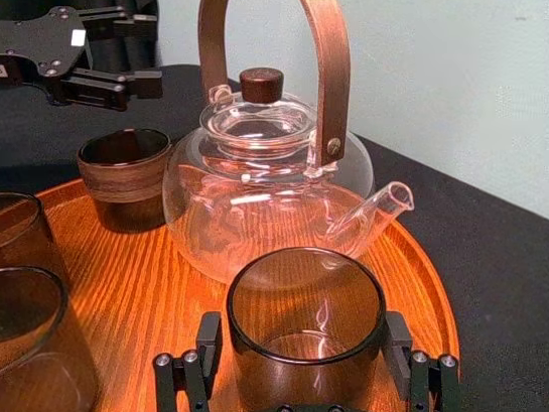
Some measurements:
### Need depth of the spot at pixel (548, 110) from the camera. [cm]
29.6

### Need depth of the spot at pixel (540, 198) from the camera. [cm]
32.1

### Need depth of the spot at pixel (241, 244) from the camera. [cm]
22.8

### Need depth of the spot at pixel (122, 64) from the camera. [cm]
90.4

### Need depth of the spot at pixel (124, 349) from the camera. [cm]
21.7

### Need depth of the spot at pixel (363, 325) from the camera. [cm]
17.9

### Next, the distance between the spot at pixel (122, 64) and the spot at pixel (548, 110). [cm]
85.9

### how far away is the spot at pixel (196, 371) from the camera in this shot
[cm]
14.9

